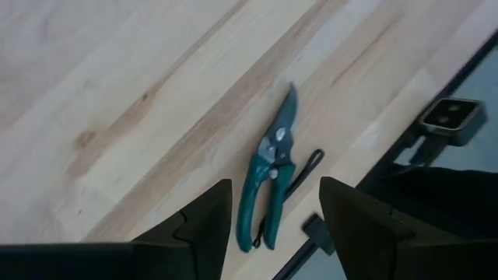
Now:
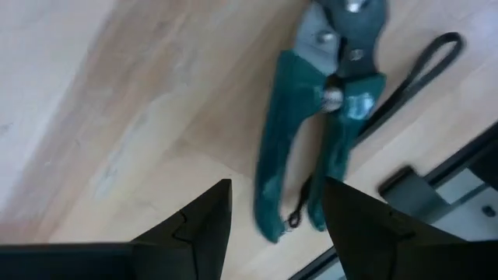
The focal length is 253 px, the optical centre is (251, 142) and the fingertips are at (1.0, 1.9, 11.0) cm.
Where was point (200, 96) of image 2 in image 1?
[214, 171]
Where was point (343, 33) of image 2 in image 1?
[276, 147]
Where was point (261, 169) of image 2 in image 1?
[241, 207]
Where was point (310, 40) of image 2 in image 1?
[264, 149]
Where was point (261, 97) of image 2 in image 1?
[242, 175]
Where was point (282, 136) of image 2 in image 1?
[251, 190]
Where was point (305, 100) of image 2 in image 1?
[262, 173]
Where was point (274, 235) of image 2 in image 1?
[246, 246]
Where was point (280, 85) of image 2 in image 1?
[251, 167]
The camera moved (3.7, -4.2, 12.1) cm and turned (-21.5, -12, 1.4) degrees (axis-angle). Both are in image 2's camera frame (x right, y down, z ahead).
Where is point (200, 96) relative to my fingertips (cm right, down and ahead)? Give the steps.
Same point in image 1: (214, 171)
Lens distortion: small
With the camera's turn undone = (214, 171) rotated by (21.5, 12, -1.4) degrees = (267, 74)
Parallax in x = 267 - 200 = 67 px
Pixels from centre = 267 - 251 = 16 px
Depth = (focal length * move right - pixels from centre * move ahead) / parallax = (253 * 3.7 - 16 * 12.1) / 67 = (936.1 - 193.6) / 67 = 742.5 / 67 = 11.1 cm
Right of the camera = (x - centre x) * depth / focal length = (200 - 251) * 11.1 / 253 = -2.2 cm
Down from the camera = (y - centre y) * depth / focal length = (96 - 142) * 11.1 / 253 = -2.0 cm
From the fingertips = (right, down, depth) - fingertips = (-2.2, -2.0, 11.1) - (1.0, 1.9, 11.0) = (-3.2, -3.9, 0.1) cm
Between the fingers? no
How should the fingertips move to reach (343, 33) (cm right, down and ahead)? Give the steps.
Same point in image 1: (276, 147)
Lens distortion: small, but the shift is too small to rely on once the turn is undone
Depth by eye ~ 9.2 cm
Right of the camera = (x - centre x) * depth / focal length = (343 - 251) * 9.2 / 253 = 3.3 cm
Down from the camera = (y - centre y) * depth / focal length = (33 - 142) * 9.2 / 253 = -4.0 cm
From the fingertips = (right, down, depth) - fingertips = (3.3, -4.0, 9.2) - (1.0, 1.9, 11.0) = (2.3, -5.9, -1.8) cm
Between the fingers? no
